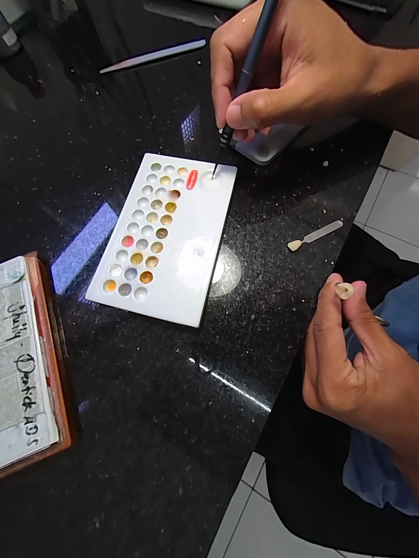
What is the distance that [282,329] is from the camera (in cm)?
16.4

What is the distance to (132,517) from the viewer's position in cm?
13.1

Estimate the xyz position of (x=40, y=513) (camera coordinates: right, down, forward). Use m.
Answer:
(-0.108, 0.150, 0.135)

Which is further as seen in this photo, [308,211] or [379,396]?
[308,211]

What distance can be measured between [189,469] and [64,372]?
0.11m

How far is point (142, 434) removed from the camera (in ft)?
0.48

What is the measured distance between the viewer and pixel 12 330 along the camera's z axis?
15.8cm

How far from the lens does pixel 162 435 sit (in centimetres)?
14.5

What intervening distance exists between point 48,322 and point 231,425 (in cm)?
15.9

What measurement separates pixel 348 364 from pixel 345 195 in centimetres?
15.3

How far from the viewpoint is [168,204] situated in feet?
0.63

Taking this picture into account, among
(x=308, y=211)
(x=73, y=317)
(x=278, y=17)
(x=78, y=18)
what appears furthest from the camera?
(x=78, y=18)

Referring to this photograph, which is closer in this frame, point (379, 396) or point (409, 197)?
point (379, 396)

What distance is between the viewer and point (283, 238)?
189mm

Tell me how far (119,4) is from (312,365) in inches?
23.76

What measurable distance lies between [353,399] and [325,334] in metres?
0.04

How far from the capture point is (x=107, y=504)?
0.437 ft

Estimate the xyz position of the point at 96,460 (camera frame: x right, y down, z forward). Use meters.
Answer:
(-0.076, 0.123, 0.142)

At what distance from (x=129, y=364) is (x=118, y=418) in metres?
0.04

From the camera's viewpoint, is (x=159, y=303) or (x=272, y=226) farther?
(x=272, y=226)

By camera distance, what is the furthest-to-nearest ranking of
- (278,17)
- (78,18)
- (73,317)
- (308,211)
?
(78,18), (308,211), (73,317), (278,17)

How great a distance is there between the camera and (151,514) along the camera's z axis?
0.13 meters

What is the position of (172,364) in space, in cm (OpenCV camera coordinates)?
(-2.8, 6.5, 15.9)
